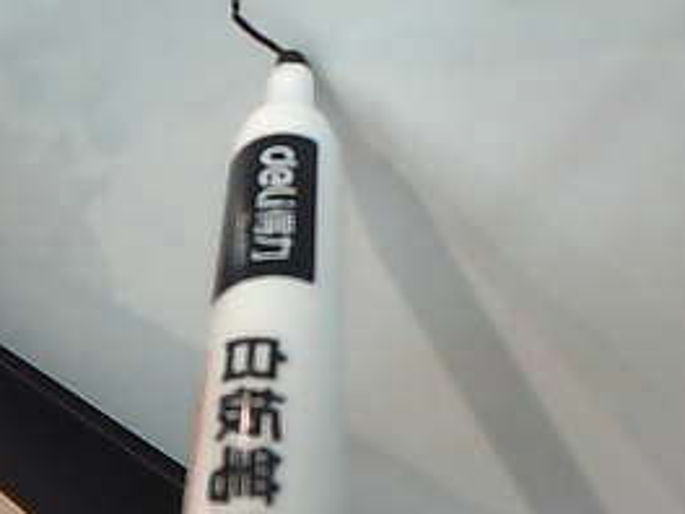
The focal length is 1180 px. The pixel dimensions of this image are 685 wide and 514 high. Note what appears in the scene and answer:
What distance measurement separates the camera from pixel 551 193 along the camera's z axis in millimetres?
154

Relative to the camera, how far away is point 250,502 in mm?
100

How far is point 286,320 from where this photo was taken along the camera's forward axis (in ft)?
0.384

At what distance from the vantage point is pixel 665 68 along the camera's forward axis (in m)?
0.127

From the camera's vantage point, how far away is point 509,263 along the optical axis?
0.170m

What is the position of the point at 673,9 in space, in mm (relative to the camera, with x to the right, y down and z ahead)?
(35, -26, 121)

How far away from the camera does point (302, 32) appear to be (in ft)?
0.568

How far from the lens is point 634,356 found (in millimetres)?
162

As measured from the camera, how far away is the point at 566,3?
131mm

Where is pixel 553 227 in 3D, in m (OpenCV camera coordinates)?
(0.028, -0.004, 0.158)

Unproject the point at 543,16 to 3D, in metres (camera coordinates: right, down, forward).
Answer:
(0.023, -0.028, 0.135)

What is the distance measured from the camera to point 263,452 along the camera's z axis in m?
0.104

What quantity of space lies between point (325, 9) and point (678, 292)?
62 mm
